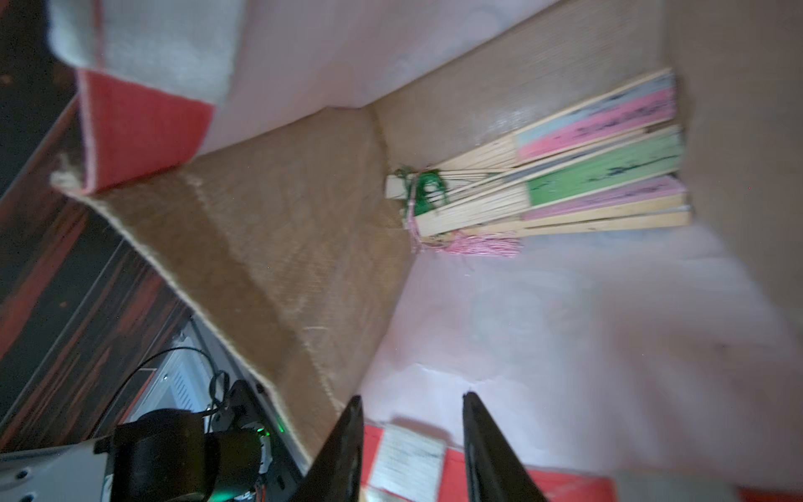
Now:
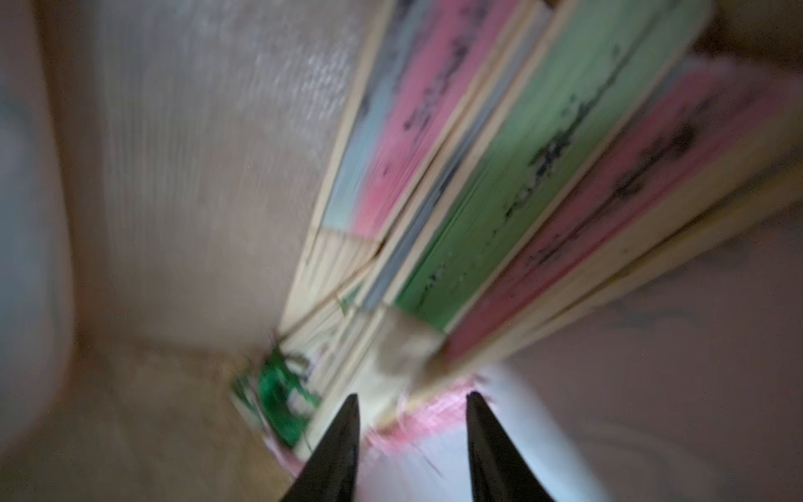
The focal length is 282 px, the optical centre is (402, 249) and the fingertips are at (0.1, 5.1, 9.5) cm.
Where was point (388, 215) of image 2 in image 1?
[539, 155]
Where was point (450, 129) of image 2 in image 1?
[590, 142]
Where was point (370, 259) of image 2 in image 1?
[510, 167]
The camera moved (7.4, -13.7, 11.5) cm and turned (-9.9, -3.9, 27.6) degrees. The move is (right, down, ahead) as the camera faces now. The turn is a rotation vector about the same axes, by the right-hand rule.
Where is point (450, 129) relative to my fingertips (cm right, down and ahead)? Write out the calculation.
Same point in image 1: (590, 142)
Lens distortion: small, but non-square pixels can throw off triangulation
Depth: about 7.7 cm
Right of the camera: about 1.3 cm
Down from the camera: about -3.1 cm
Offset = (right, down, depth) - fingertips = (1.3, -3.1, 7.7) - (0.1, 5.1, 9.5) = (1.2, -8.2, -1.8) cm
Between the fingers? no
